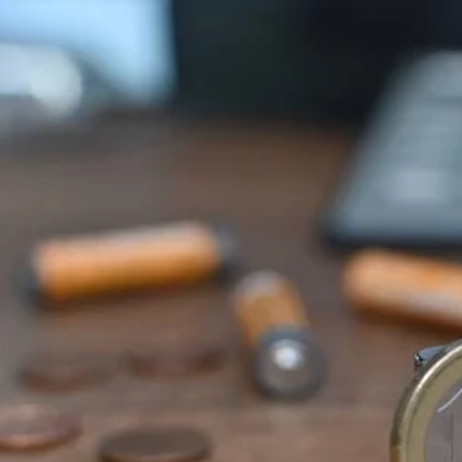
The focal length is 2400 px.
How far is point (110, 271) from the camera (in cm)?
43.8
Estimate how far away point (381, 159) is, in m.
0.50
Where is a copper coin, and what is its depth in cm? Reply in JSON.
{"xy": [156, 446], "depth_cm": 34.2}
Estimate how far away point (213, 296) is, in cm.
44.1
